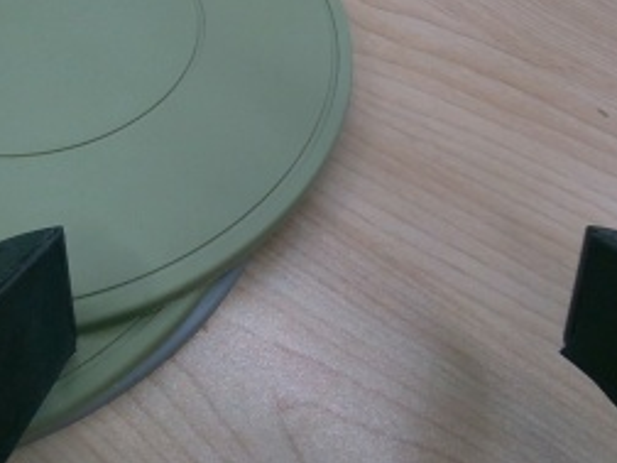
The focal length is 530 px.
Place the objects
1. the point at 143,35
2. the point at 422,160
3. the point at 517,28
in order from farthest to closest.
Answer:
the point at 517,28, the point at 422,160, the point at 143,35

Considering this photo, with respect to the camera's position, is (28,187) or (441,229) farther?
(441,229)

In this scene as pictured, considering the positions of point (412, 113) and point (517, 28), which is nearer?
point (412, 113)

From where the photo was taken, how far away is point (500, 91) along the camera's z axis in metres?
0.161

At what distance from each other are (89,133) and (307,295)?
2.28 inches

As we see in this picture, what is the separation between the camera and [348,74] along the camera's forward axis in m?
0.125

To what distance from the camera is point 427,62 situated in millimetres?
162

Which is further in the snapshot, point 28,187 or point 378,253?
point 378,253

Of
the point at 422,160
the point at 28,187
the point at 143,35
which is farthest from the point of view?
the point at 422,160

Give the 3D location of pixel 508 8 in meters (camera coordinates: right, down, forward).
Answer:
(0.067, -0.075, 0.179)

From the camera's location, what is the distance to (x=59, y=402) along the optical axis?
97 millimetres

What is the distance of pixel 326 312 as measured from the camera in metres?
0.121

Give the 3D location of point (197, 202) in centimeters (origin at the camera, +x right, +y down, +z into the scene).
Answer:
(-2.1, -0.5, 9.8)

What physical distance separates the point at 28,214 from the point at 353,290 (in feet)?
0.231

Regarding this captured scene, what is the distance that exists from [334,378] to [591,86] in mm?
123

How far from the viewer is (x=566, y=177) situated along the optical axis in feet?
0.489

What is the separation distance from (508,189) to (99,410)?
0.112 m

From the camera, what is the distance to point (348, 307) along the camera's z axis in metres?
0.122

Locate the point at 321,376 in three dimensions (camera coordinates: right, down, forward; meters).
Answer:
(0.003, 0.030, 0.114)

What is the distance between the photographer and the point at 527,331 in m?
0.126

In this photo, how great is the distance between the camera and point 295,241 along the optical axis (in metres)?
0.127

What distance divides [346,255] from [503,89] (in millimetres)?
76

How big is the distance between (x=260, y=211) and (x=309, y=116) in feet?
0.088
